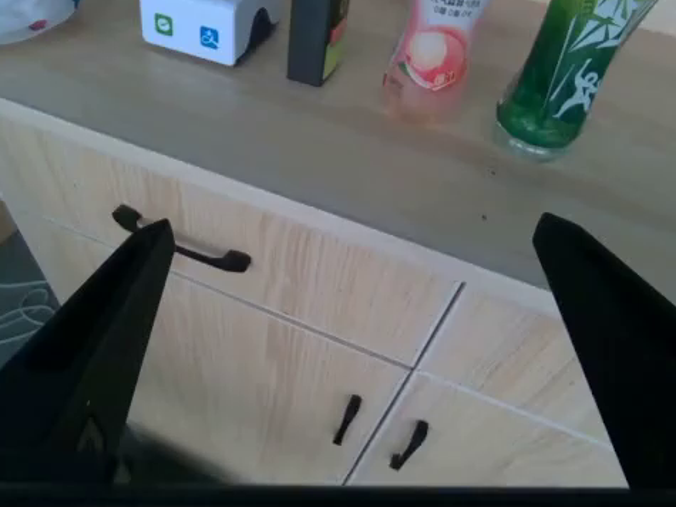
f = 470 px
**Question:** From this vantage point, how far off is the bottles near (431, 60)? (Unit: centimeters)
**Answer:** The z-distance from the camera to the bottles near (431, 60) is 35.2 cm.

